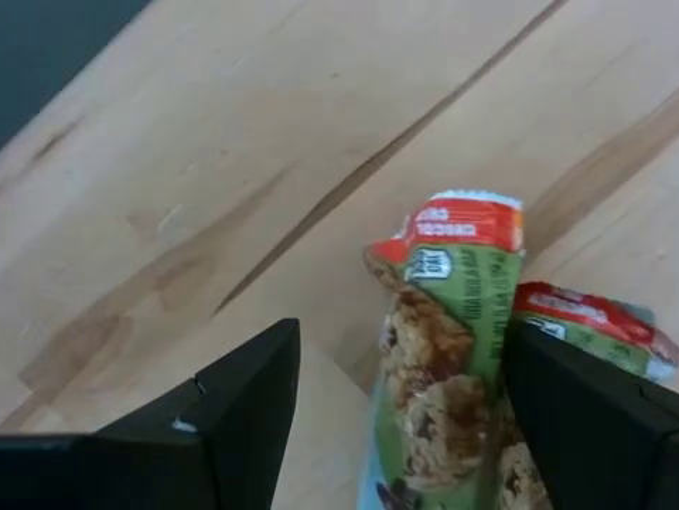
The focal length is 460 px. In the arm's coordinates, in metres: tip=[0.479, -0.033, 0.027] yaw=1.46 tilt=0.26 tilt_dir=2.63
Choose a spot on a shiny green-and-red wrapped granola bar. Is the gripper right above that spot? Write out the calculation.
Shiny green-and-red wrapped granola bar: pixel (449, 360)
Going straight down, the gripper lands at: (402, 339)
Error right in the picture: about 0.006 m
Error up in the picture: about 0.001 m
Picture right, in the arm's axes = (cos(yaw), sin(yaw)) = (cos(1.46), sin(1.46)) = (0.111, 0.994)
Picture up, in the arm's axes = (-sin(yaw), cos(yaw)) = (-0.994, 0.111)
Move = error right * picture right + error up * picture up = 0.006 * (0.111, 0.994) + 0.001 * (-0.994, 0.111) = (0.000, 0.006) m
Goal = tip + move = (0.479, -0.033) + (0.000, 0.006) = (0.479, -0.027) m
Length of the move = sqrt(0.000^2 + 0.006^2) = 0.006 m
Lined up (within 0.02 m)? 0.006 < 0.02, so yes
